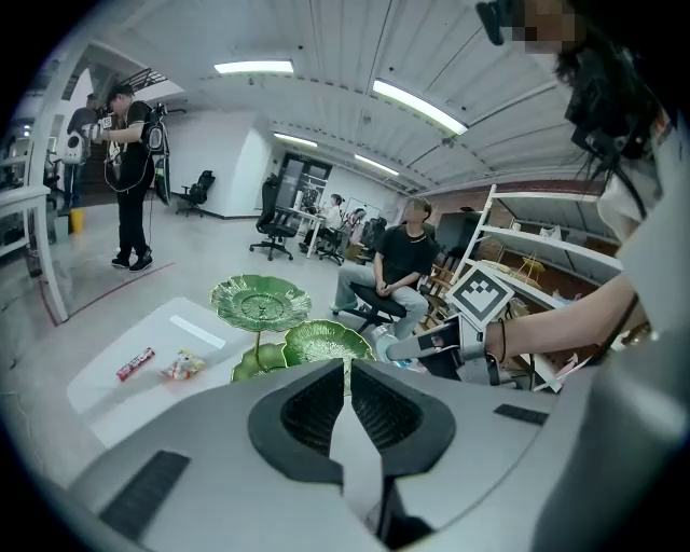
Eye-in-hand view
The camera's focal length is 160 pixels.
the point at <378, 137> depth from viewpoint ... 9.2 feet
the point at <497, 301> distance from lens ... 0.5 feet
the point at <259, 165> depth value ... 12.1 feet
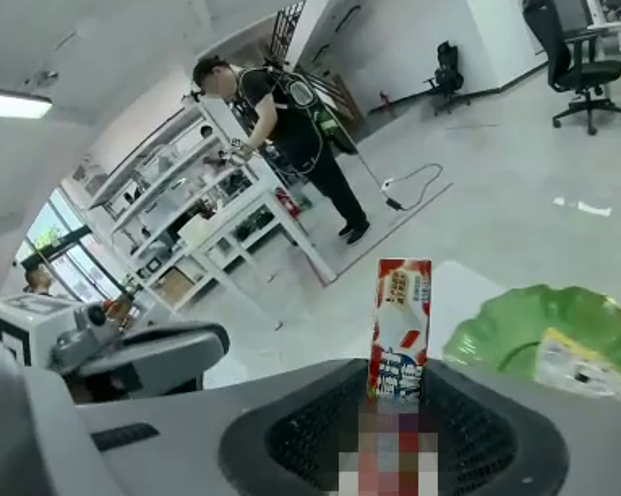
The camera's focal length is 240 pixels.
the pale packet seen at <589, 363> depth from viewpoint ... 0.3 feet
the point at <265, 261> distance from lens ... 9.2 feet
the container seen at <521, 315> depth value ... 0.5 feet
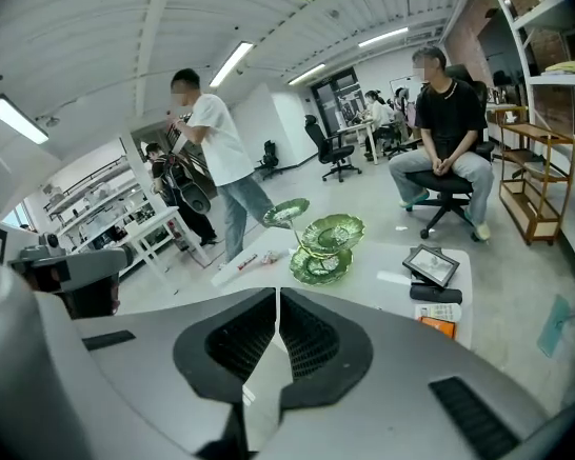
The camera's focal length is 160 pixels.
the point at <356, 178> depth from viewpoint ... 7.5 feet
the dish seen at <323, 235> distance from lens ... 1.7 feet
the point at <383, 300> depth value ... 1.4 feet
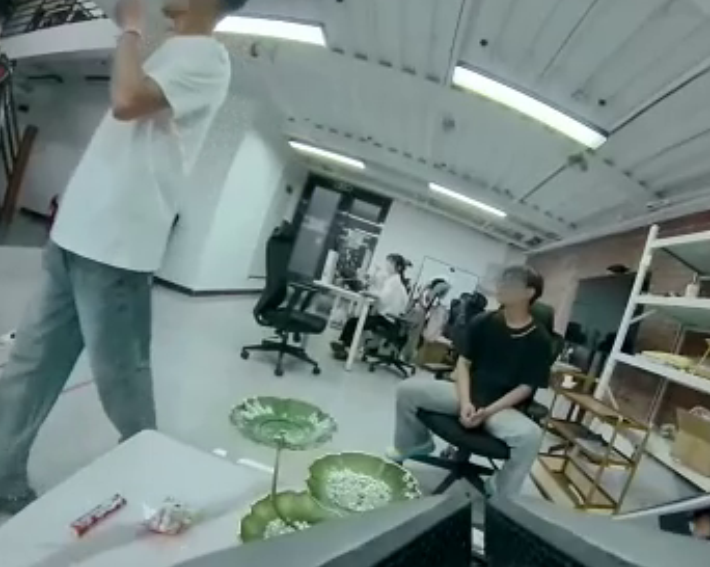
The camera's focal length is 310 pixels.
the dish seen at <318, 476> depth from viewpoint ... 1.6 feet
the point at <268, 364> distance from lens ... 8.8 feet
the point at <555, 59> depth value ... 5.7 feet
